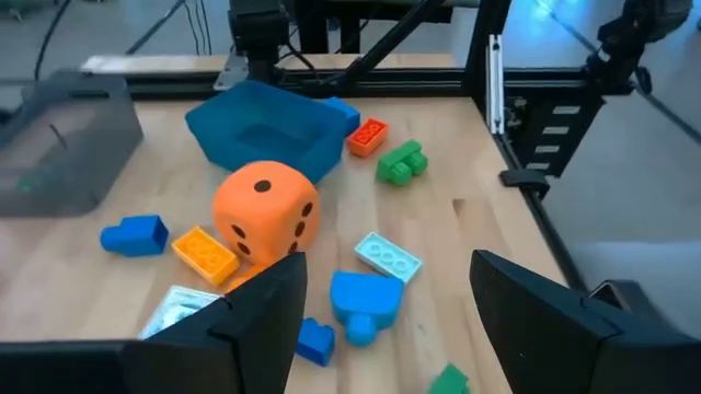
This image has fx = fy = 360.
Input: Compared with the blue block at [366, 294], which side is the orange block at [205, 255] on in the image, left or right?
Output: left
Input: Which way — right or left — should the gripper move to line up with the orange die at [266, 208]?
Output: left
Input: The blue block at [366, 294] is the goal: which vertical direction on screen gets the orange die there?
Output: down
